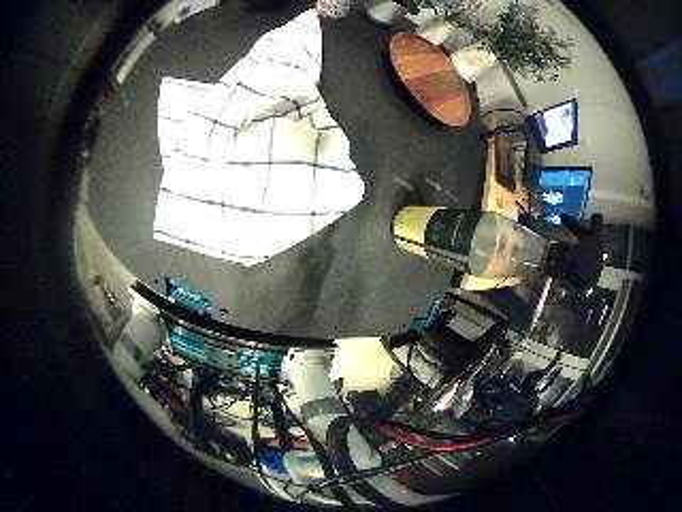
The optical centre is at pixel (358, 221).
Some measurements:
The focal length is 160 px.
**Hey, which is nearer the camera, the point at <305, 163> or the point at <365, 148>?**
the point at <305, 163>

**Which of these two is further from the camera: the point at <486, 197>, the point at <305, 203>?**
the point at <486, 197>

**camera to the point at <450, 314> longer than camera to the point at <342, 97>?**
yes

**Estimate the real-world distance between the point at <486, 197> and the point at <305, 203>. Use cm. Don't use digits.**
sixty-one centimetres

